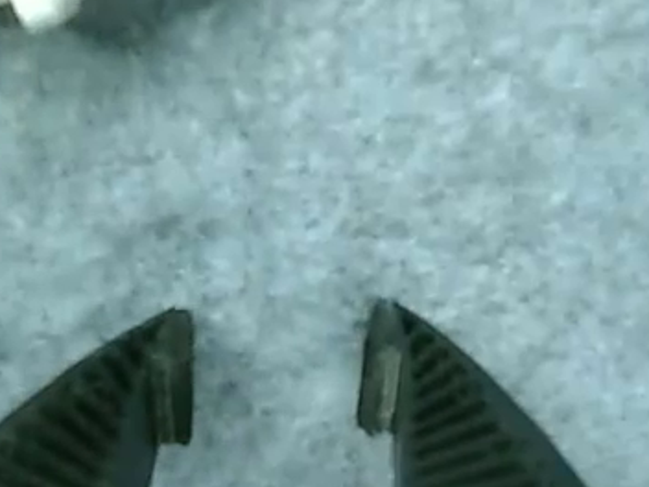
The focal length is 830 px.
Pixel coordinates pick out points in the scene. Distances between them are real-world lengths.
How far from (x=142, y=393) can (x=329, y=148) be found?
40mm

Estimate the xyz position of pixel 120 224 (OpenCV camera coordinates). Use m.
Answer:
(-0.028, -0.003, 0.114)

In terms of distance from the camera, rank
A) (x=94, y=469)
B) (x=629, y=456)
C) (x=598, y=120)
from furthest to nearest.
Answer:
(x=629, y=456) → (x=598, y=120) → (x=94, y=469)

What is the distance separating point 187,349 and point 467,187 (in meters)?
0.044

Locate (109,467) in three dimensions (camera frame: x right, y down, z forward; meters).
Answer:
(-0.023, 0.024, 0.091)

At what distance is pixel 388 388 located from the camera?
0.368 ft

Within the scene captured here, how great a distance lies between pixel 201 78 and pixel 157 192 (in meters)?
0.017

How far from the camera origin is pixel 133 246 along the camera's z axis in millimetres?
116

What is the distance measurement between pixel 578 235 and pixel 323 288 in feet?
0.119

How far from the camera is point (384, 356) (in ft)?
0.365

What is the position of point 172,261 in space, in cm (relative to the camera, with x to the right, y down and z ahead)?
(-2.2, 0.3, 11.7)

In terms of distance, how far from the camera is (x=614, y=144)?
11.5 cm

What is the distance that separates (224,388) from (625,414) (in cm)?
6.1

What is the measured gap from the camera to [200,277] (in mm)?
118

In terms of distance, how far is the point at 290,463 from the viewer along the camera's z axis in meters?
0.132

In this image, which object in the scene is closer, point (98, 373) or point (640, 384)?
point (98, 373)

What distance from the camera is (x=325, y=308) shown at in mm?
122

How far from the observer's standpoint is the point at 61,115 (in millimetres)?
108

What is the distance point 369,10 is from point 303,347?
0.050m

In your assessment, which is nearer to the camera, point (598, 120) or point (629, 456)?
point (598, 120)

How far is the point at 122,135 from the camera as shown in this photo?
0.360 feet

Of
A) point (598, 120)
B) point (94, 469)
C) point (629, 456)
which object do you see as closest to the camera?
point (94, 469)

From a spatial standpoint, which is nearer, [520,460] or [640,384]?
[520,460]
